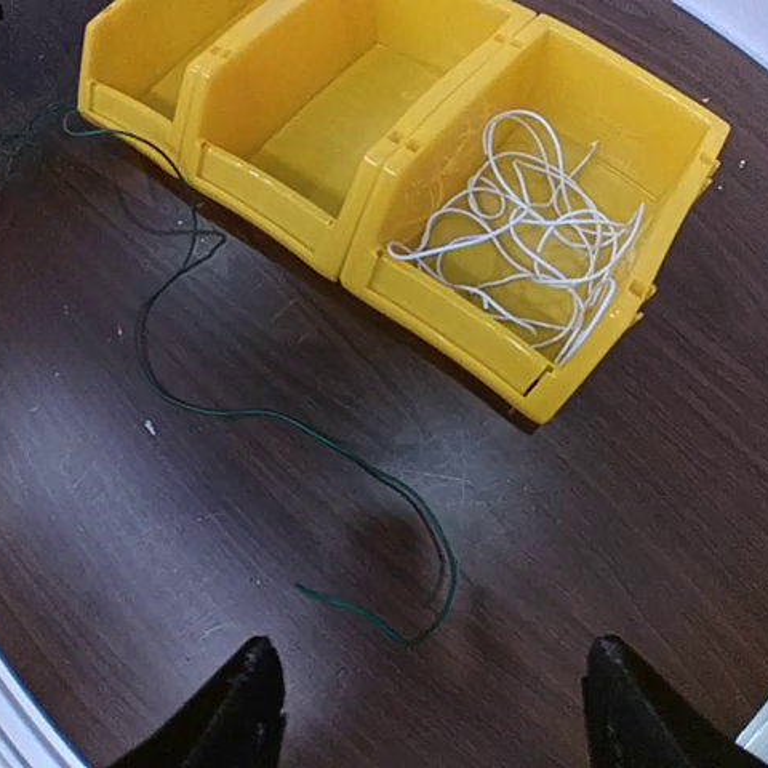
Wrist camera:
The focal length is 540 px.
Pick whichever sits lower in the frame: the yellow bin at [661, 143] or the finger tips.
The finger tips
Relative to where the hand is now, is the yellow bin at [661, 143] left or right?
Right
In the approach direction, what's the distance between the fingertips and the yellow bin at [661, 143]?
22.7 centimetres
